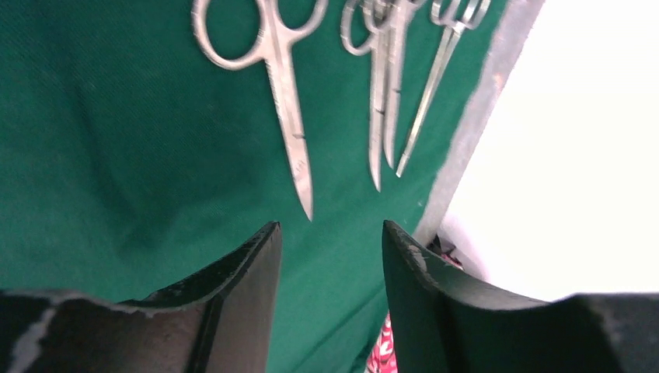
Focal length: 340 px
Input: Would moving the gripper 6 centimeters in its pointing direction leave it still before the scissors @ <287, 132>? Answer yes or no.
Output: No
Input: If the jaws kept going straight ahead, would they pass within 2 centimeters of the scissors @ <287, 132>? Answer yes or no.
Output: No
